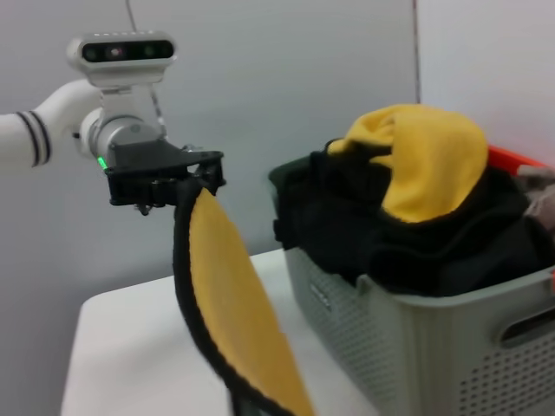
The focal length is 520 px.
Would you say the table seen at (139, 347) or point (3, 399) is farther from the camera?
point (3, 399)
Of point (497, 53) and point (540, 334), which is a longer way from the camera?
point (497, 53)
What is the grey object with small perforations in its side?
It is a plastic basket filled with fabric items.
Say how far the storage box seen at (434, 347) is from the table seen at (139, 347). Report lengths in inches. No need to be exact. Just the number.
16
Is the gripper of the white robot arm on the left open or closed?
Closed on a piece of fabric
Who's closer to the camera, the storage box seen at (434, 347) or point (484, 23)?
storage box seen at (434, 347)
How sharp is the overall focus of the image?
Somewhat soft and blurry
